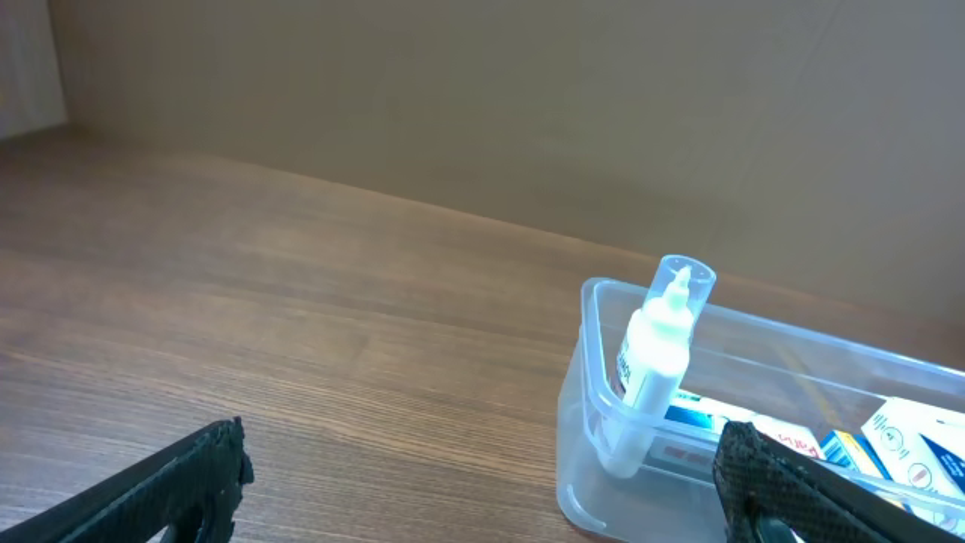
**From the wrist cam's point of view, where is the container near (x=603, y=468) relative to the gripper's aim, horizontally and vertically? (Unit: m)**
right 0.061, down 0.122

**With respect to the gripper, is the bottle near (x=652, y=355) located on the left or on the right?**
right

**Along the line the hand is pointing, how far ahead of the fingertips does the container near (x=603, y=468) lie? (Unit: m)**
0.105

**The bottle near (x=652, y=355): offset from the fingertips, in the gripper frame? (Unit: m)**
right 0.090, down 0.080, forward 0.142

